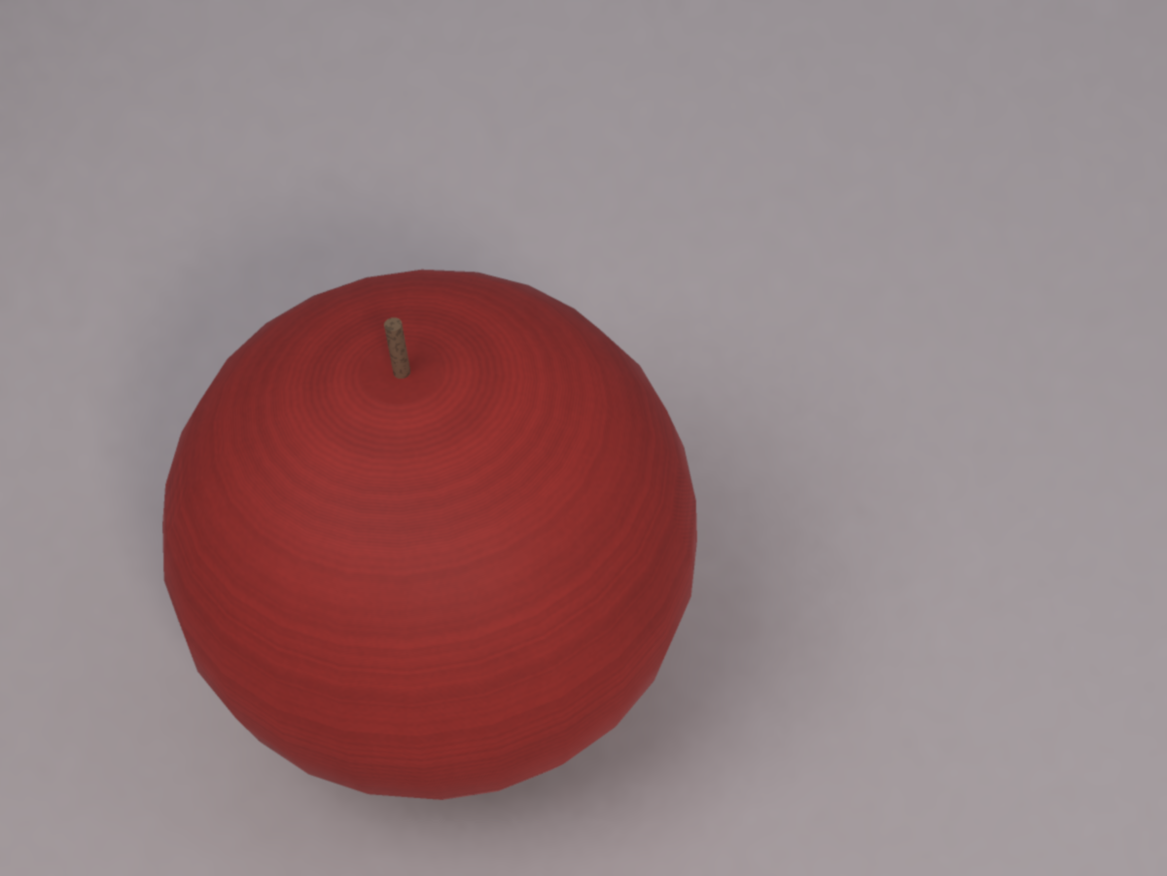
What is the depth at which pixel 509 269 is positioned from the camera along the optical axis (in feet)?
1.41

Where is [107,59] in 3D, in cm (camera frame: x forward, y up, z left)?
(47.7, 8.3, 10.4)

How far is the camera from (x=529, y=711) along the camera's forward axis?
1.026 feet

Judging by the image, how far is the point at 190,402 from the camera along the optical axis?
0.41 m

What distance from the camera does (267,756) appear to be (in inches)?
14.28

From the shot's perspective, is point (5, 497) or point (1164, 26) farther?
point (1164, 26)

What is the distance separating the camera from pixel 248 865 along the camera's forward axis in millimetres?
350

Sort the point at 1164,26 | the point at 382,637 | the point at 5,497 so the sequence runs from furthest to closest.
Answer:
the point at 1164,26
the point at 5,497
the point at 382,637

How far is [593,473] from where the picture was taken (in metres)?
0.31

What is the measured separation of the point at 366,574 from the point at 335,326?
1.61 inches

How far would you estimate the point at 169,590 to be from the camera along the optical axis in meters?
0.33

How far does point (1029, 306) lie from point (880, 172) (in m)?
0.04

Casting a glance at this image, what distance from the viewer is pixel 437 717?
0.31 m

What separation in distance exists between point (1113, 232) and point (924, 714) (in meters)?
0.12

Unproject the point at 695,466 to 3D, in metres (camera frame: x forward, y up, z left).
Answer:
(0.396, -0.005, -0.020)

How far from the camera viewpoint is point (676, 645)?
37.2 cm

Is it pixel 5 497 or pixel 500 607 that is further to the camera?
pixel 5 497

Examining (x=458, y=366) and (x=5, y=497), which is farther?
(x=5, y=497)

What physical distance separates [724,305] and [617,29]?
8.5 centimetres

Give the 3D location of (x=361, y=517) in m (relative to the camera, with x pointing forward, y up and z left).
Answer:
(0.303, -0.011, 0.031)

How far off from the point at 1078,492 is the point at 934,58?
0.12m

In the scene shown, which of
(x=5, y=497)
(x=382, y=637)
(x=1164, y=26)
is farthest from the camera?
(x=1164, y=26)

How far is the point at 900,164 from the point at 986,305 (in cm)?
4.1
